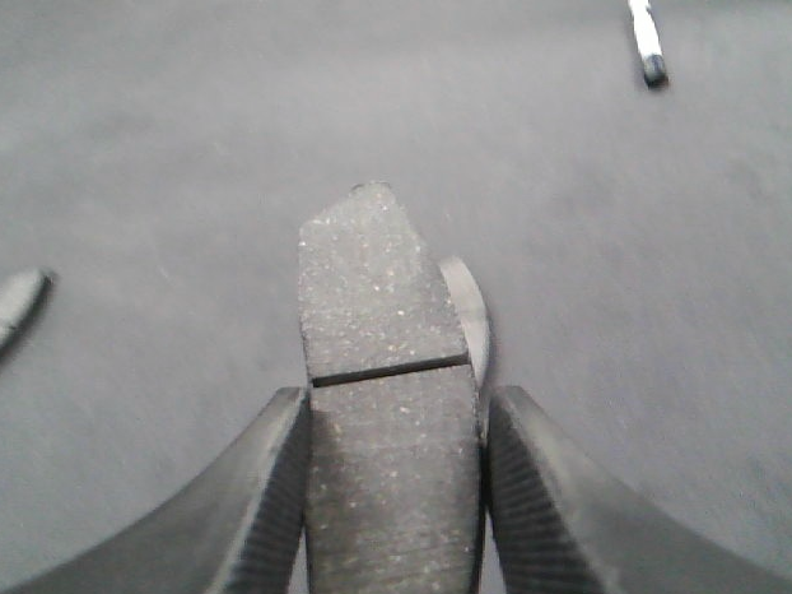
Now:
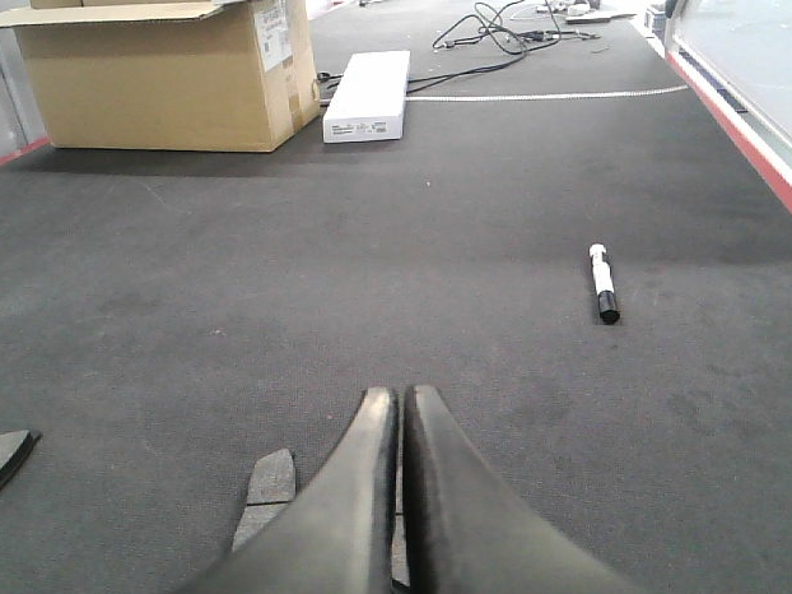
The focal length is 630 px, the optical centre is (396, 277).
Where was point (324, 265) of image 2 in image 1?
[324, 59]
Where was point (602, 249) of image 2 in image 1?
[645, 0]
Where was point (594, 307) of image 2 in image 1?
[637, 72]
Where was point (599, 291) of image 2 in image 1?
[643, 54]
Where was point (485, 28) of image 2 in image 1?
out of view
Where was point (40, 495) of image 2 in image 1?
[67, 333]
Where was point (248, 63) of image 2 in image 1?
out of view
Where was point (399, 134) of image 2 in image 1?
out of view
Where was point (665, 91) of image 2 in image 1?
out of view
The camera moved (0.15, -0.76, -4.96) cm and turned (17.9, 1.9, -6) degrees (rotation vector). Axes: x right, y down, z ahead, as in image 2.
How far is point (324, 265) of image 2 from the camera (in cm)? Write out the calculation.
Same point in image 1: (324, 59)
Lens distortion: small
Corrected for the turn = (324, 59) rotated by (-17.9, -1.9, 6) degrees = (319, 256)
Parallax in y = 256 − 265 = -9 px, too small to triangulate
Depth by eye ≈ 73.3 cm
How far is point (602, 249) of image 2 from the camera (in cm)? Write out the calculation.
Same point in image 1: (645, 0)
Lens distortion: small
Corrected for the turn = (645, 0) rotated by (-17.9, -1.9, 6) degrees = (619, 238)
Parallax in x = 619 − 602 = 17 px
Pixels from centre = 619 − 396 = 223 px
Depth = (focal length × move right − pixels from centre × move ahead) / parallax = (630 × 0.15 − 223 × (-4.96)) / 17 = (94.5 − (-1106.08)) / 17 = 1200.58 / 17 = 70.6 cm
